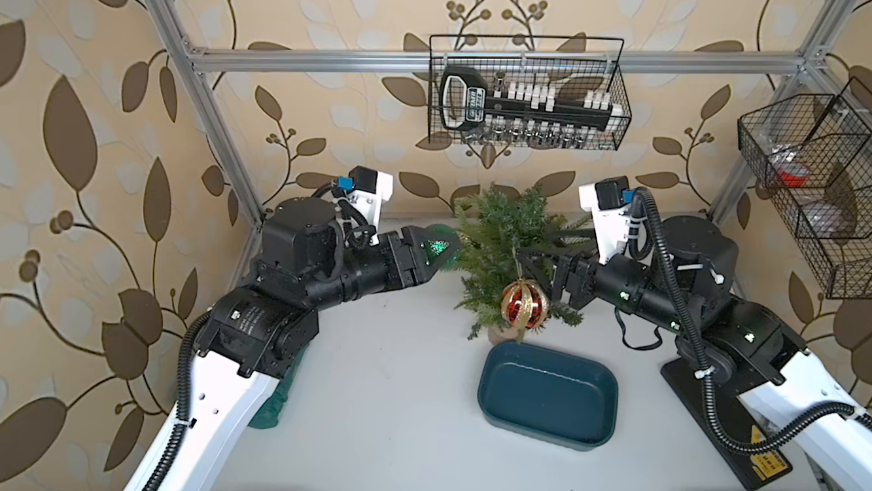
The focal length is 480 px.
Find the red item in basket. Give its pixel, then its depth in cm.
(789, 181), 83.6 cm
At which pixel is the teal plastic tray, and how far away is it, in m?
(548, 395), 0.928 m
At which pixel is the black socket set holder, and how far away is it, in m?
(530, 112), 0.852 m
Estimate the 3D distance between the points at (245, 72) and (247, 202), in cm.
34.8
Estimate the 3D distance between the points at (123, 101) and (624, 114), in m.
0.842
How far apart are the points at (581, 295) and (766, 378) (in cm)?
18.9
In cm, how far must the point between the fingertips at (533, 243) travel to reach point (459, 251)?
10.3
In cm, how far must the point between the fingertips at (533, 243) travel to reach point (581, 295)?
10.9
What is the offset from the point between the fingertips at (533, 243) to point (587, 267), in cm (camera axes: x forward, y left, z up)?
-10.1, -4.2, -3.1
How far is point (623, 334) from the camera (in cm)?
56.8
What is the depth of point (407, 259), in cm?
53.4
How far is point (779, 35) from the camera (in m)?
0.913
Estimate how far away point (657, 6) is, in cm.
87.7
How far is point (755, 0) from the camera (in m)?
0.864
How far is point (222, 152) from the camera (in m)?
1.104
